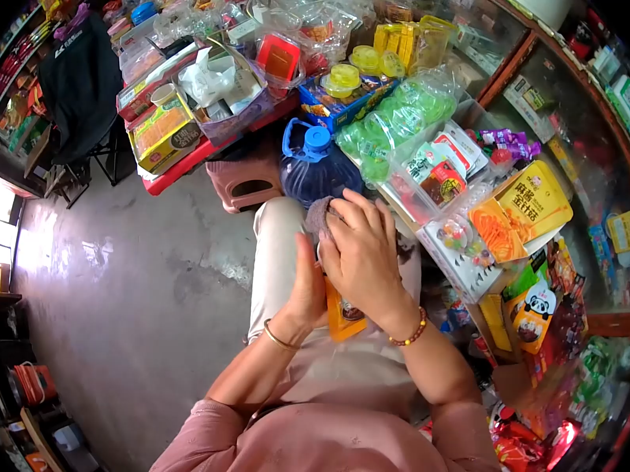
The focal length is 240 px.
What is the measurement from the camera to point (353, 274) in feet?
0.796

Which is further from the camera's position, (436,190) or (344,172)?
(344,172)

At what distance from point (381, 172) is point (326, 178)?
0.140m

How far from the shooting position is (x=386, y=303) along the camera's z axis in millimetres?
239

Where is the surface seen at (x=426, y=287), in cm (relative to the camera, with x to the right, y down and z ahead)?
(38.6, 17.6, 76.3)

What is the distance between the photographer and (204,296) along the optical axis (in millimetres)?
910

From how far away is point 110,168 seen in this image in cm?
108.5

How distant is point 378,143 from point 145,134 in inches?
21.20

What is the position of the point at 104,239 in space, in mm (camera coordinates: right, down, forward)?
(-1195, 3, 995)

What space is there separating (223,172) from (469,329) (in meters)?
1.036

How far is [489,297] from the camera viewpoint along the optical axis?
1.353 ft

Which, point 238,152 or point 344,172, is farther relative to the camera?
point 238,152

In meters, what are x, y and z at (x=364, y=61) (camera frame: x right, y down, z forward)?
(0.112, -0.394, 0.435)

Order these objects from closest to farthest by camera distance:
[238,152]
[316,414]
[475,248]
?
[316,414] → [475,248] → [238,152]

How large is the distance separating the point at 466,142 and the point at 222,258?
3.132ft

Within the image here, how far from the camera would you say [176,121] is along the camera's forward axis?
44.2cm

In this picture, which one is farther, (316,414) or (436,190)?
(436,190)

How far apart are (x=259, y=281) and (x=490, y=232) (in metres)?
0.450

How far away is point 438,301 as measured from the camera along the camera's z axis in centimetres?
84.7

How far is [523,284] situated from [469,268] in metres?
0.174

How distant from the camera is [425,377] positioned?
25.3cm

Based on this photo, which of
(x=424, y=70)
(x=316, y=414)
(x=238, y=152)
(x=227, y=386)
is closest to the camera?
(x=316, y=414)

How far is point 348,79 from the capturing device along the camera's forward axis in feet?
1.410
